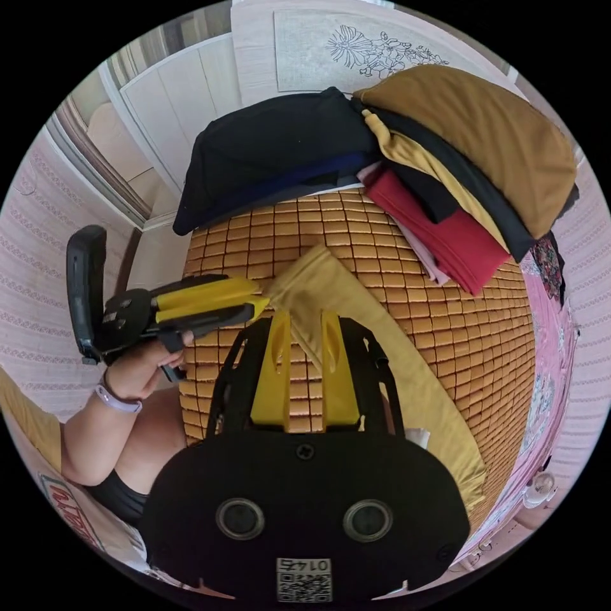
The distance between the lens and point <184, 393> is 211 millimeters.
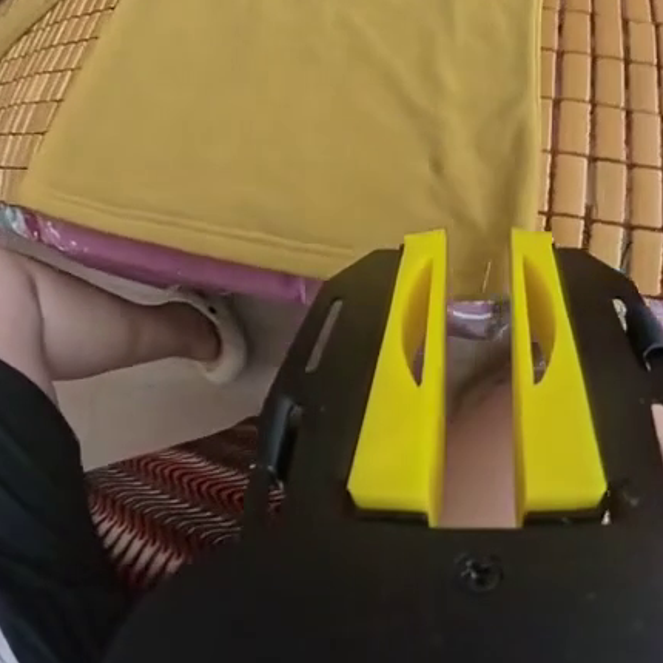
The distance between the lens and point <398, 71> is 264 millimeters.
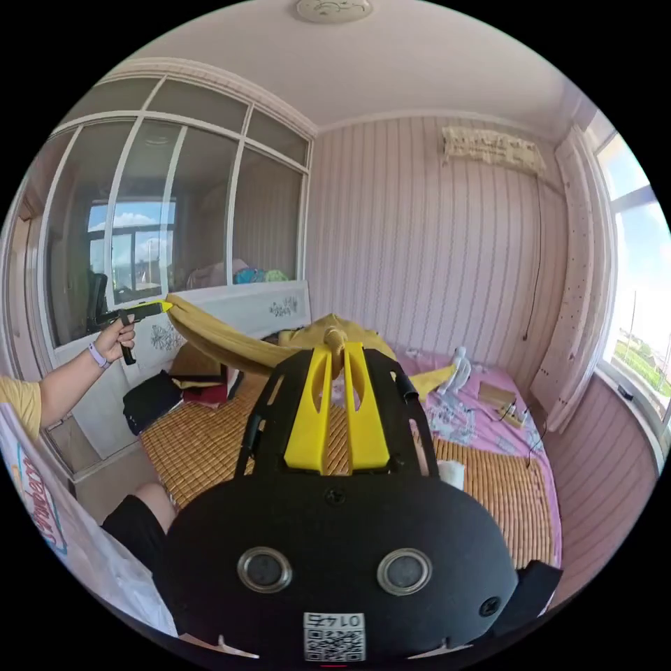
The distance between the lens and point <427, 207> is 1475 millimeters.
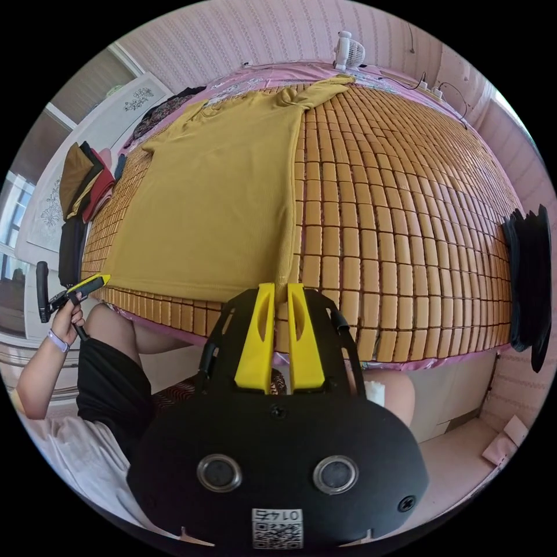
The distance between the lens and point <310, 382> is 57 millimeters.
